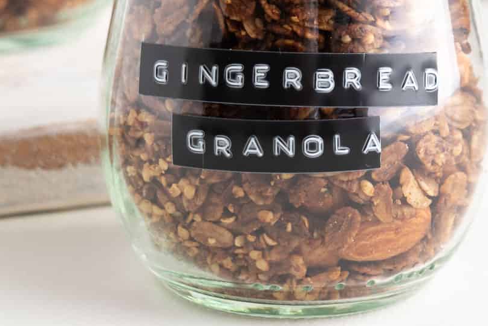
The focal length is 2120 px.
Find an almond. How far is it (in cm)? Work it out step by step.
Position in the image: (388, 238)
Edges: (340, 256), (430, 219)
Size in pixels = sqrt((430 - 340)**2 + (256 - 219)**2) = 97 px
Actual size ~ 1.9 cm
Depth = focal length * actual size / size in pixels = 2120 * 1.9 / 97 = 41.5 cm
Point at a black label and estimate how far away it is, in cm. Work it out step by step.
Position in the image: (288, 77)
Edges: (139, 73), (436, 84)
Size in pixels = sqrt((436 - 139)**2 + (84 - 73)**2) = 297 px
Actual size ~ 5.5 cm
Depth = focal length * actual size / size in pixels = 2120 * 5.5 / 297 = 39.3 cm
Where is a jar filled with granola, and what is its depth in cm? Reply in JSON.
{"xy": [296, 62], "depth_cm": 39.4}
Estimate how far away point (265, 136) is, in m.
0.397
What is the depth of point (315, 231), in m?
0.401
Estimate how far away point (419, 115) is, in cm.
40.4
